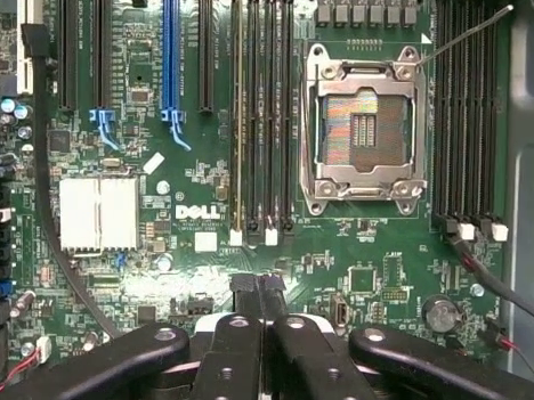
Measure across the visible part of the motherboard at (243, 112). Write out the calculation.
Actual size ≈ 30.2 cm
Opposite edges: (1, 112), (504, 112)
Size in pixels = 504 - 1 = 503 px
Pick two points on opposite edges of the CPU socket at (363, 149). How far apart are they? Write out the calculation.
Actual size ≈ 8.3 cm
Opposite edges: (363, 60), (363, 200)
Size in pixels = 200 - 60 = 140 px
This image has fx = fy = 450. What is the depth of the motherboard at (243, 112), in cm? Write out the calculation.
Distance = focal length × actual size / size in pixels = 450 × 30.2 / 503 = 27.0 cm
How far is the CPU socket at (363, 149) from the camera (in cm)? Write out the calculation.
Distance = focal length × actual size / size in pixels = 450 × 8.3 / 140 = 26.7 cm
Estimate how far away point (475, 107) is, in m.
0.271
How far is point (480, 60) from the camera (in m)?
0.272
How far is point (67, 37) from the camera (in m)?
0.260
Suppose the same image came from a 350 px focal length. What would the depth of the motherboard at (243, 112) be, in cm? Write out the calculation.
Distance = focal length × actual size / size in pixels = 350 × 30.2 / 503 = 21.0 cm
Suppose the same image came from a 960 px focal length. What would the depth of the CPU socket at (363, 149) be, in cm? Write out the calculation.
Distance = focal length × actual size / size in pixels = 960 × 8.3 / 140 = 56.9 cm
